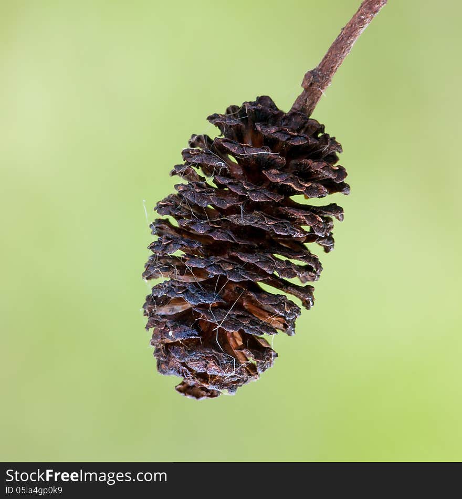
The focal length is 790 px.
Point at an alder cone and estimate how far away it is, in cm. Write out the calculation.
Position in the image: (239, 245)
Opposite edges: (187, 394), (285, 113)
Size in pixels = sqrt((285 - 187)^2 + (394 - 113)^2) = 298 px
Actual size ≈ 1.7 cm
Depth = focal length * actual size / size in pixels = 790 * 1.7 / 298 = 4.5 cm
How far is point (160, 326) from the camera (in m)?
0.046
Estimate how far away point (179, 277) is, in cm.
4.6
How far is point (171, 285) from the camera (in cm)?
4.6
